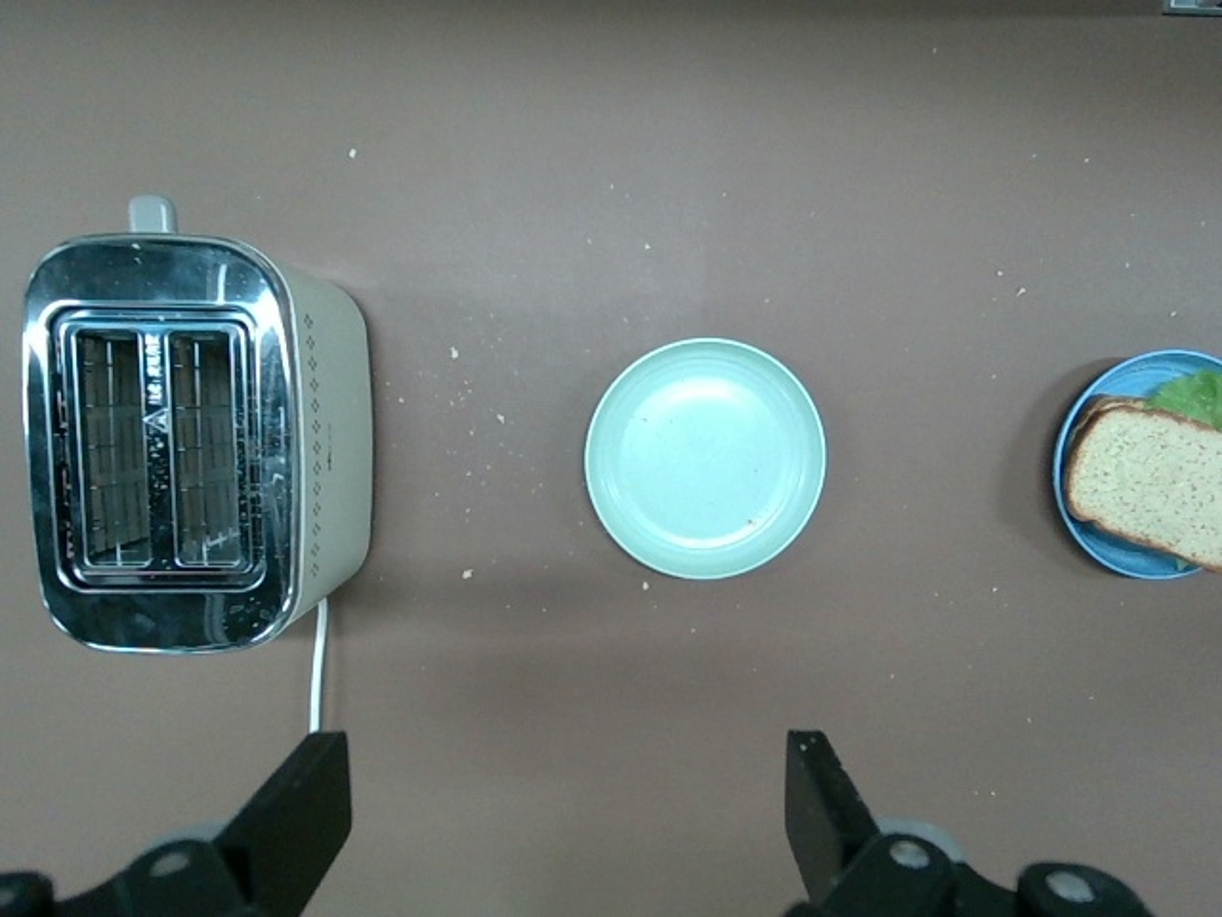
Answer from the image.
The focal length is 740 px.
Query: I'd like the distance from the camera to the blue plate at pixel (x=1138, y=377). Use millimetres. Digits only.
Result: 636
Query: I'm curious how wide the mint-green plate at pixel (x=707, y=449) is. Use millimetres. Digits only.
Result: 201
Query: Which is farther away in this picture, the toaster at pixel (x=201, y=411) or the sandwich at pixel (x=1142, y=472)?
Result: sandwich
